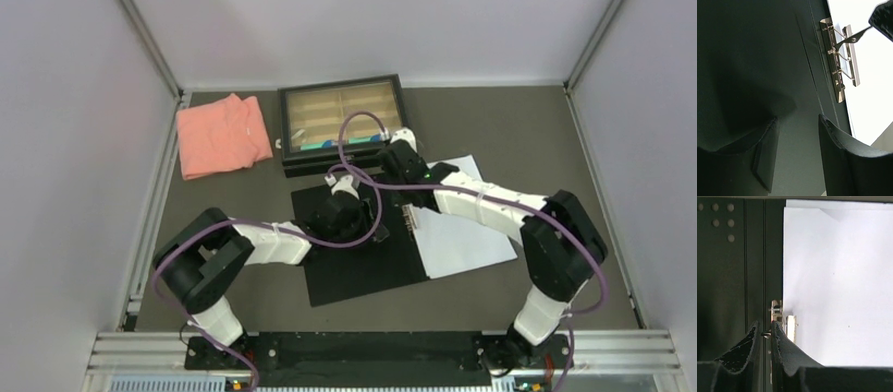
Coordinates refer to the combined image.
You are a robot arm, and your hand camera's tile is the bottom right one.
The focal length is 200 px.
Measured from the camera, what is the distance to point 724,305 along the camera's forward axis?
20.3 centimetres

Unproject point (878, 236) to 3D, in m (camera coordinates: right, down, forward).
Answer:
(0.087, -0.061, 0.220)

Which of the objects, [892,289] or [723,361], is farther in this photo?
[892,289]

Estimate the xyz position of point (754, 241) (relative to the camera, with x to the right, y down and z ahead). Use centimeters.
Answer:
(-4.2, -5.4, 20.0)

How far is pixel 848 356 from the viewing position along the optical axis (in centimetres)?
23.3

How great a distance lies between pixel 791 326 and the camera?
21.5cm

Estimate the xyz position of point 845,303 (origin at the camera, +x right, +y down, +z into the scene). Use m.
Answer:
(0.055, 0.011, 0.224)

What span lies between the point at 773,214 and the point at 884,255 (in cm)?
12.6

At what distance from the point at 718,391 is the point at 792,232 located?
0.19m

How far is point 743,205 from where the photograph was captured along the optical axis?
19.3 centimetres

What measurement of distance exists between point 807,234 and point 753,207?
0.06m

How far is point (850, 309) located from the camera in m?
0.23

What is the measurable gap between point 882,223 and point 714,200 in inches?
6.89

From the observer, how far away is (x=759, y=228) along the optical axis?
199mm

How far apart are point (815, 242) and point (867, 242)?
5.6cm

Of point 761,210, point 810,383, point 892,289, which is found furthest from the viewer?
point 892,289

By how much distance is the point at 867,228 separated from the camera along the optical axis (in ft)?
0.71

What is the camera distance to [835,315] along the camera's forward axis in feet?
0.73

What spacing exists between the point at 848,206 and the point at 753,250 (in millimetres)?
107

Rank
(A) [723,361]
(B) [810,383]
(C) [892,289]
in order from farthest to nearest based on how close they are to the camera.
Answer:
(C) [892,289] > (A) [723,361] > (B) [810,383]

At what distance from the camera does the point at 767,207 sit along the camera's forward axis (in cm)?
19.7

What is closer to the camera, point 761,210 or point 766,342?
point 766,342

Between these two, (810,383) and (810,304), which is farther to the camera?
(810,304)
